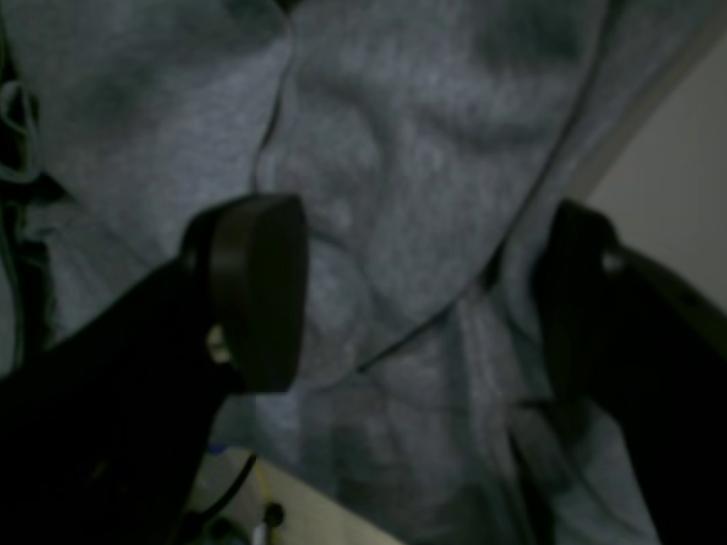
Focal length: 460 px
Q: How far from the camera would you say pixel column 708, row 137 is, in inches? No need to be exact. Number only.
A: 3
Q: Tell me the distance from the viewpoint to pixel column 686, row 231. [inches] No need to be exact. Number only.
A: 4
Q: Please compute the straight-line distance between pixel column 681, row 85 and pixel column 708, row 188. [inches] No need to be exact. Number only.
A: 1
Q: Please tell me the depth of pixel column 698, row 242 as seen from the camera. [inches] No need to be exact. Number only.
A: 4
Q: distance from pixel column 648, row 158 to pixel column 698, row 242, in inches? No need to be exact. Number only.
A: 1
